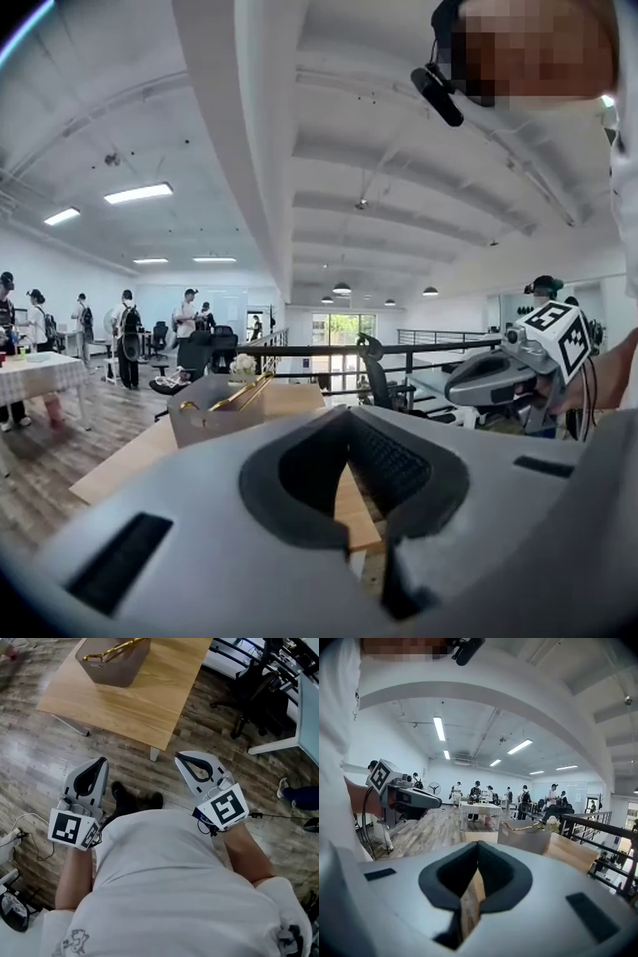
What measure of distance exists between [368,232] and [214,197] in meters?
3.692

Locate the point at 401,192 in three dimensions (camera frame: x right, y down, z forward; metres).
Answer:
(1.542, -2.463, 2.993)

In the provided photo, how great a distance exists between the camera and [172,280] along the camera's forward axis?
17.237ft

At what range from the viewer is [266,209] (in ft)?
4.999

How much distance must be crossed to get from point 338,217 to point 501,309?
222.41 inches

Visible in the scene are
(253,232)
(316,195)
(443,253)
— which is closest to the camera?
(253,232)

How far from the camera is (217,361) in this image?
281.5 cm

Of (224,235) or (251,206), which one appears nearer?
(251,206)

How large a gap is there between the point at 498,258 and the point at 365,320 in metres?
4.558

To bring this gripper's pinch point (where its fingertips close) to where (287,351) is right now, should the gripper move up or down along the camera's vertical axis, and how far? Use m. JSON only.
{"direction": "down", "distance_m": 0.225}

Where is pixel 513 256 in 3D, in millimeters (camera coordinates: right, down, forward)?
(5329, -1768, 3449)

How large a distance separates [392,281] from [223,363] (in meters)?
5.438

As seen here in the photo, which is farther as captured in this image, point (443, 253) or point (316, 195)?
point (443, 253)

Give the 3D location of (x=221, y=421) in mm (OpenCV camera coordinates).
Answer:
(-259, 265, 435)

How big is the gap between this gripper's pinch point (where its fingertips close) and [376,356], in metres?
1.005

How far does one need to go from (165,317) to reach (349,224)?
5.998 meters

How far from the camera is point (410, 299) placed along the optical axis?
5.974 metres

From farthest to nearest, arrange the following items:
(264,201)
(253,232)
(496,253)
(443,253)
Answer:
(443,253) > (496,253) > (253,232) > (264,201)

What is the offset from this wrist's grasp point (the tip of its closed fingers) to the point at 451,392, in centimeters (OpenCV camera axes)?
(12.8, 3.3, 6.8)

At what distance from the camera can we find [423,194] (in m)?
2.938

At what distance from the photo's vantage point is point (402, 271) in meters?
5.663

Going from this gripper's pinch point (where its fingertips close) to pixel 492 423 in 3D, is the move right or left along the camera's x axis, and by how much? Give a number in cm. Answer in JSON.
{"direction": "right", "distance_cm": 206.8}

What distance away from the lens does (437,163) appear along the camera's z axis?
2.035 m

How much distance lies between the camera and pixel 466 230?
12.732ft

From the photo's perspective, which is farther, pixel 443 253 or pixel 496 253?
pixel 443 253

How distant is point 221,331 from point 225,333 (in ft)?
0.307

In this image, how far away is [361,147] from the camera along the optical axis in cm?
204.2
